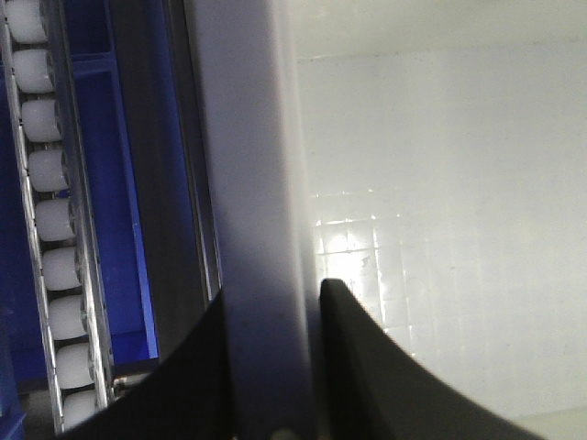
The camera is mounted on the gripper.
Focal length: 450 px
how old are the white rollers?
Can't tell their age from a photo.
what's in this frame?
A close-up with a blurry pale vertical bar and dark fingers in front, a row of white rollers in a metal track with blue surfaces on the left, and a large off-white panel on the right.
distance camera the roller lane seen at x=46, y=221
In m, please. Digits only.
0.316
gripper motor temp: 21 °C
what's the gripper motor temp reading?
It's reading 21 °C.
How far is pixel x=307, y=229 from me, looking through this camera in m? Digits only.
0.096
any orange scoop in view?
No, there's no orange scoop here.
Report the depth value at pixel x=321, y=144. In m, please. Digits only.
0.299
